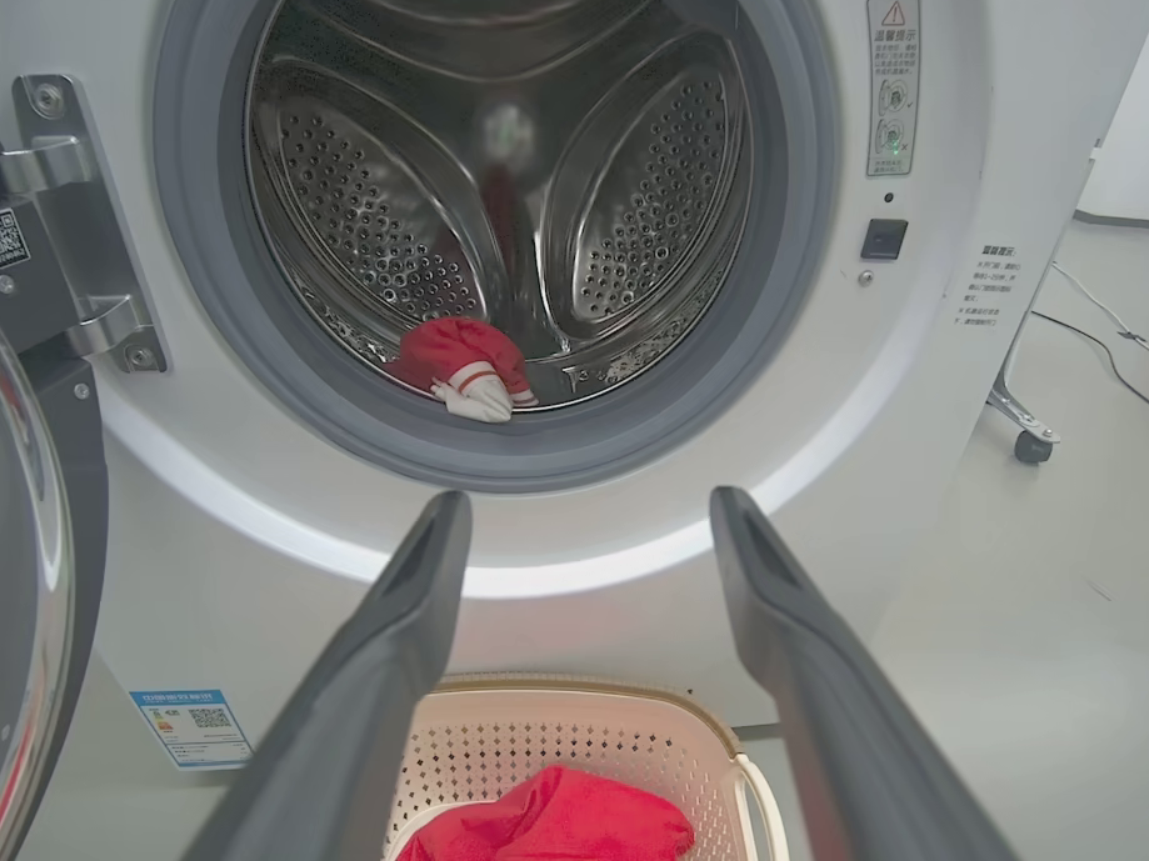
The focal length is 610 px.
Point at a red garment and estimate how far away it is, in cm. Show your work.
Position in the image: (460, 350)
Edges: (400, 347), (524, 367)
Apparent size = √((524 − 400)² + (367 − 347)²) = 126 px
True size ≈ 8.1 cm
Distance = focal length × true size ÷ apparent size = 610 × 8.1 ÷ 126 = 39.2 cm
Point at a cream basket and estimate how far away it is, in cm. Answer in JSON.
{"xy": [638, 719], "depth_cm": 43.6}
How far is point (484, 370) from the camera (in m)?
0.395
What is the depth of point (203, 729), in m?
0.447
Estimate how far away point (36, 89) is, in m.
0.248
